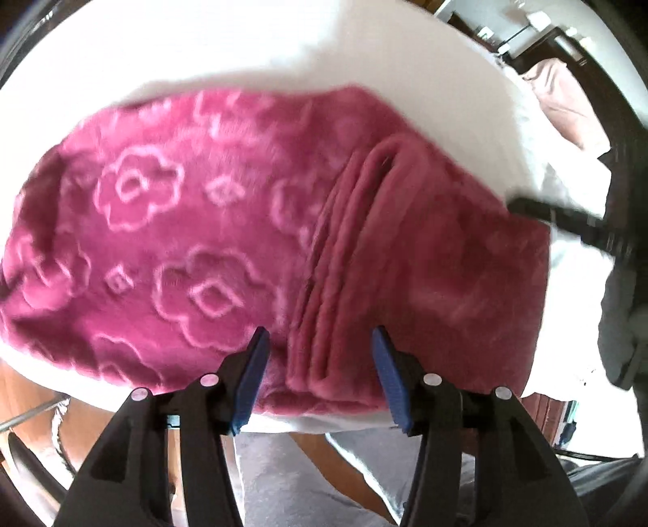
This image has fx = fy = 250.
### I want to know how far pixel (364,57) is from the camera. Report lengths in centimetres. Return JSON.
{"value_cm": 25.3}

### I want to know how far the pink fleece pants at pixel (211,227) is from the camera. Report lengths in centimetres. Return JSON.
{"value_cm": 16.8}

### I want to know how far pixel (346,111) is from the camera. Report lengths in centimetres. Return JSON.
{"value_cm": 18.7}

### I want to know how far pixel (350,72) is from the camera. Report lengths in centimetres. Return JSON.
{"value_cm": 24.5}

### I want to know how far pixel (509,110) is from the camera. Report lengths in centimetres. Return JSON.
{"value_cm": 35.6}

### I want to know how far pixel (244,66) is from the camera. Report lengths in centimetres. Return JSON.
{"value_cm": 21.2}

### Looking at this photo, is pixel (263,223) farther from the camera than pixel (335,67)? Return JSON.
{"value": false}

